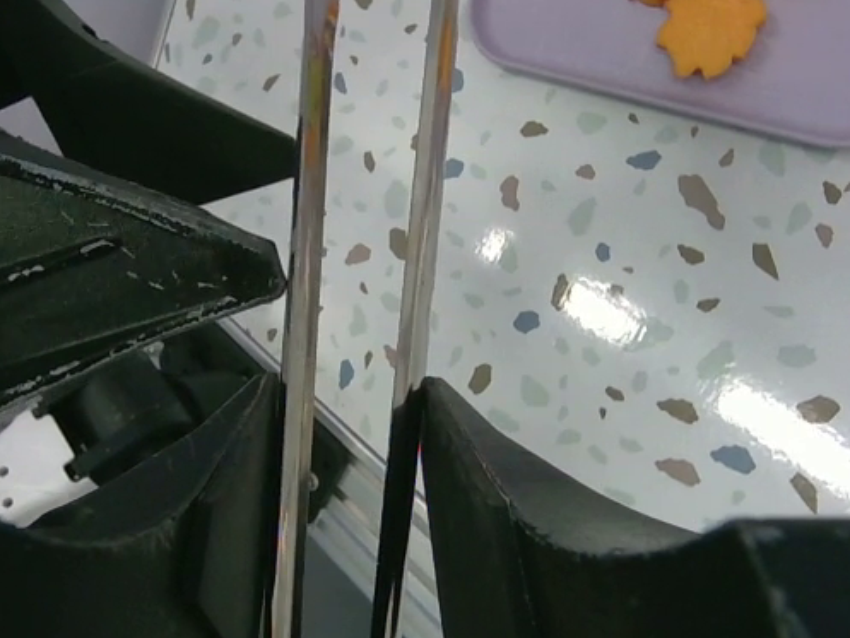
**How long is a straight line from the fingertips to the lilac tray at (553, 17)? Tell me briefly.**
Looks like 283 millimeters.

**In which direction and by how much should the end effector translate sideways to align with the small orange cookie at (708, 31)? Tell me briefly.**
Best guess: 156 millimeters to the right.

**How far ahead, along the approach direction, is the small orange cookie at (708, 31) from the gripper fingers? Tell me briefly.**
That'd be 200 millimeters.

